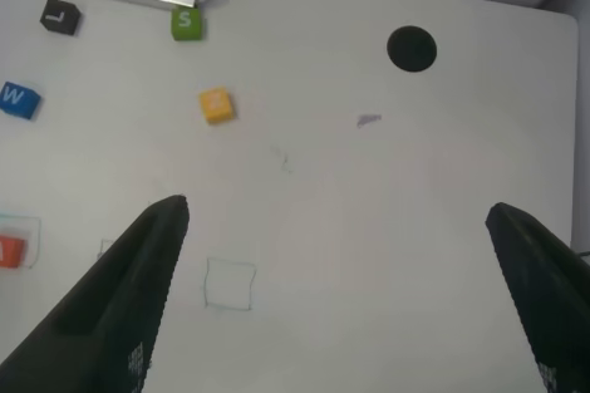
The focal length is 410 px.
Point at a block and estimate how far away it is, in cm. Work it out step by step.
Position in the image: (16, 102)
Edges: (11, 115), (24, 88)
Apparent size = √((24 − 11)² + (115 − 88)²) = 30 px
Actual size ≈ 3.1 cm
Distance = focal length × actual size ÷ apparent size = 410 × 3.1 ÷ 30 = 42.4 cm
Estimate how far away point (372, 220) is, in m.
0.438
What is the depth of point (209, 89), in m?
0.449
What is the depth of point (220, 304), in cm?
41.6
